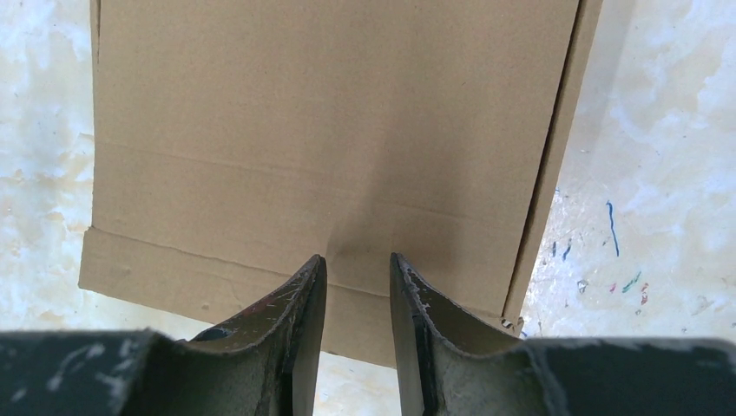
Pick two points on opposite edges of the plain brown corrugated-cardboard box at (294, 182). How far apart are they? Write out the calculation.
True span ≈ 20.5 cm
Opposite edges: (95, 182), (554, 182)
Span in the image = 554 - 95 = 459 px
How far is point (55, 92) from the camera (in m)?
0.216
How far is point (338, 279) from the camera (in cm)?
15.7
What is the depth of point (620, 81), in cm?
15.2
